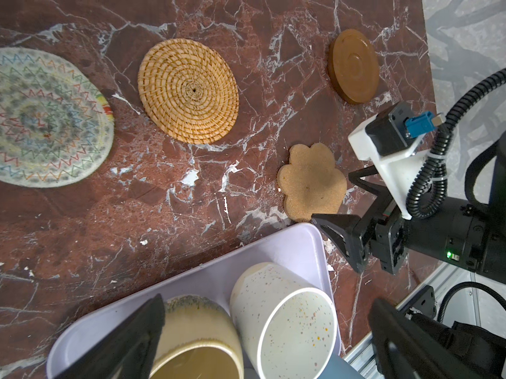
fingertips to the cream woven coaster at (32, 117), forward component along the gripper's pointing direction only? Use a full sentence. Measured along the approach axis, the fingertips are short of the cream woven coaster at (32, 117) by 4.9 in.
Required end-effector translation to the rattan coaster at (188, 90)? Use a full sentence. Using the gripper's own axes, the move from the fingertips to the rattan coaster at (188, 90) is 3.2 in left, 2.9 in up and 7.7 in forward.
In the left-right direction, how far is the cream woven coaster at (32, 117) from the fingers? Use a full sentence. The lateral shift required before the jaws line up with the cream woven coaster at (32, 117) is 7.5 in left.
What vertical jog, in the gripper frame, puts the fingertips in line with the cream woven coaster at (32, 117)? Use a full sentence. For the arm to point straight at the cream woven coaster at (32, 117), its up/down shift in the tool frame is 2.3 in up.
